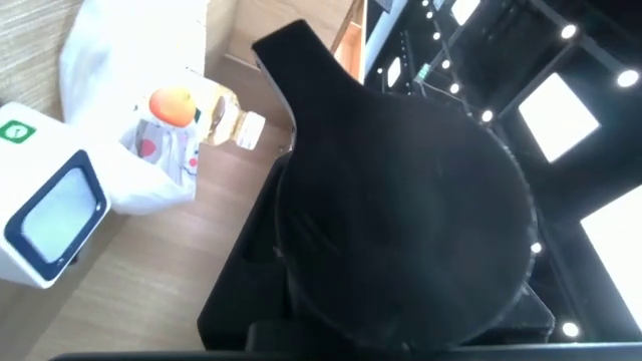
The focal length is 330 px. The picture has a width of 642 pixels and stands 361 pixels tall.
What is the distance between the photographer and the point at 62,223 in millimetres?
264

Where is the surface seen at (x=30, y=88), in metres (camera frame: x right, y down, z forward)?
(-0.234, -0.074, 0.264)

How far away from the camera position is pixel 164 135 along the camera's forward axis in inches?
19.83

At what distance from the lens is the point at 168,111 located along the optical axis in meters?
0.31

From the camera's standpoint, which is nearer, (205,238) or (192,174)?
(192,174)

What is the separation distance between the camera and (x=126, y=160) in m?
0.40

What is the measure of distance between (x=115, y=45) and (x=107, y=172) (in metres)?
0.15

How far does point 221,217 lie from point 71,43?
1.518 ft

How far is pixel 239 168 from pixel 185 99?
1.590 feet

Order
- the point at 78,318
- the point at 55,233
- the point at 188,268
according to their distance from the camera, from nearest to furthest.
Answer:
1. the point at 55,233
2. the point at 78,318
3. the point at 188,268

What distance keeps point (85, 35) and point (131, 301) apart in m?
0.41

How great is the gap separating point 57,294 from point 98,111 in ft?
1.04

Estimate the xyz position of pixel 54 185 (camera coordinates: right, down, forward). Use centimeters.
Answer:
(-19.6, 0.3, 24.1)

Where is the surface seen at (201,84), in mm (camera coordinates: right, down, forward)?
(-118, -95, 326)

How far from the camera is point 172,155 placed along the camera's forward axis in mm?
512

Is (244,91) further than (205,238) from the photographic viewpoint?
Yes

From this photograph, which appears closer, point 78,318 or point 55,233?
point 55,233

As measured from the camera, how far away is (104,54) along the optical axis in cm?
27.6

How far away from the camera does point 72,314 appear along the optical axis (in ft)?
1.56

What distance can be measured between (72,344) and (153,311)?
10.6cm

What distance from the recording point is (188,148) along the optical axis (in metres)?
0.52

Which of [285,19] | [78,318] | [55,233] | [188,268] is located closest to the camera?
[55,233]

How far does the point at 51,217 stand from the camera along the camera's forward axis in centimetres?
24.9
